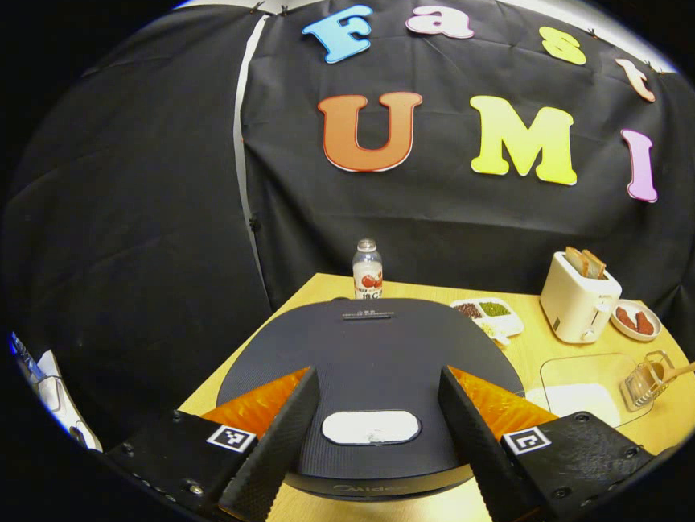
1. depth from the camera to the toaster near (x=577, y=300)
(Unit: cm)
Approximately 33.1cm.
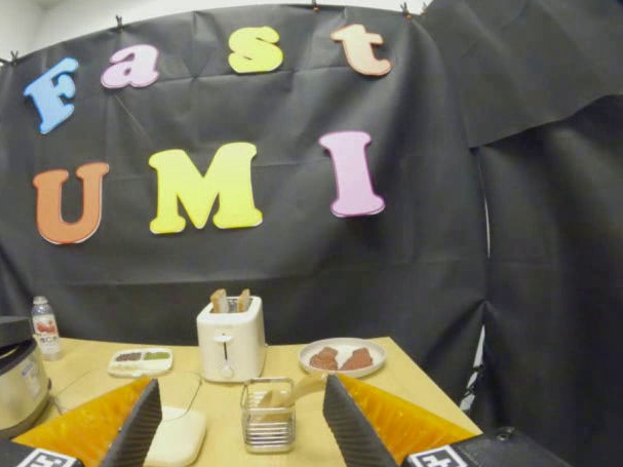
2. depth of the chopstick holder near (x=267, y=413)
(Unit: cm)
Approximately 36.1cm.
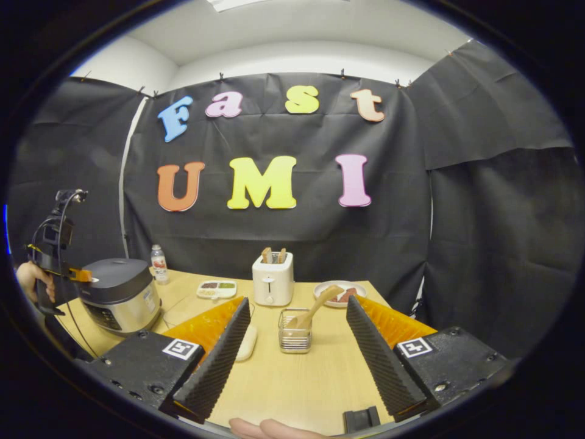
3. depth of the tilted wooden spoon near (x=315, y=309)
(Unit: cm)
Approximately 37.9cm.
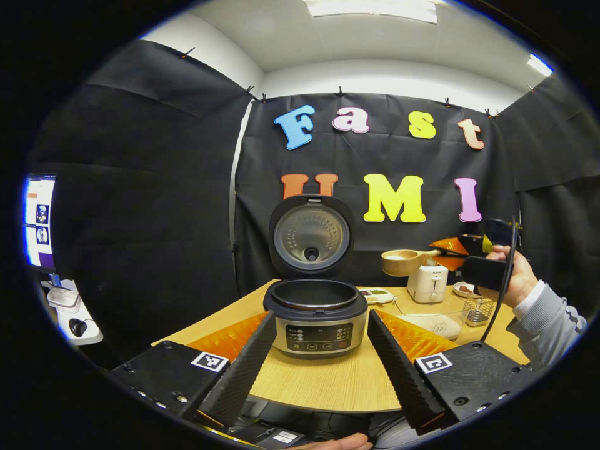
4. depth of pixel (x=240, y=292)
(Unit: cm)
Approximately 112.0cm.
